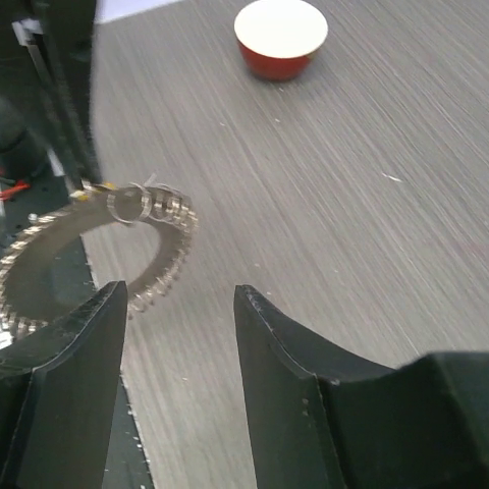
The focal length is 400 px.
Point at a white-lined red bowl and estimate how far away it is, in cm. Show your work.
Position in the image: (281, 35)
Endpoints: (237, 40), (324, 40)
Apparent span = 324 − 237 = 87 px
Physical span ≈ 10.7 cm
Distance from the camera = focal length × physical span ÷ apparent span = 400 × 10.7 ÷ 87 = 49.2 cm
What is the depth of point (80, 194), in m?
0.209
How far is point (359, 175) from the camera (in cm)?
48.0
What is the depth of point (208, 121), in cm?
52.8
